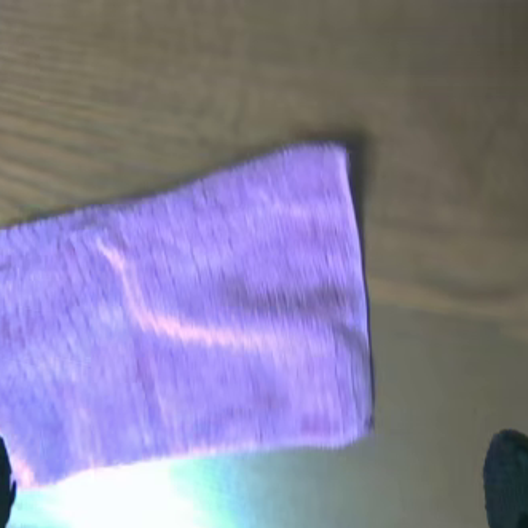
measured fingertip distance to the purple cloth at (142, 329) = 0.227 metres
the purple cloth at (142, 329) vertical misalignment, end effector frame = down: 0.084 metres
